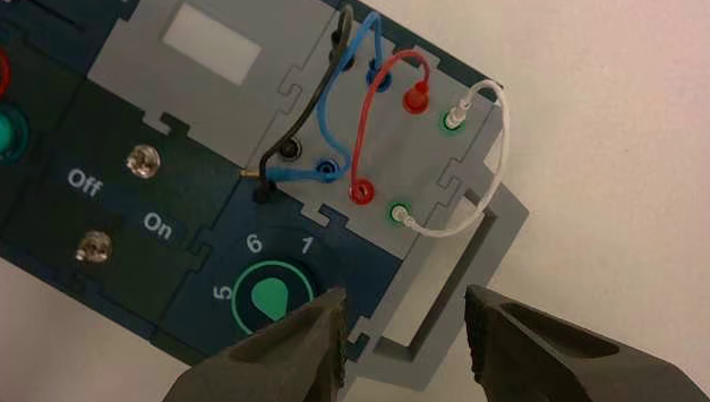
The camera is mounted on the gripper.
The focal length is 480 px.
Quick one: depth of the spot at (490,60)? Give it in inches. Leave out the unit.
13.4
Range to the spot at (424,360)? Give it in inches. Leave out the unit.
10.2
depth from camera for the spot at (0,44)
Give it in inches. Leave out the unit.
10.5
I want the one farther from the camera, the spot at (126,350) or the spot at (504,242).
spot at (126,350)
please estimate depth for the spot at (351,101)
Give it in inches. Leave out the unit.
10.2
the depth at the spot at (427,353)? Give it in inches. Leave out the unit.
10.2
Next, the distance between the spot at (0,44) and the spot at (490,60). Give it in inches. Leave out the unit.
11.6
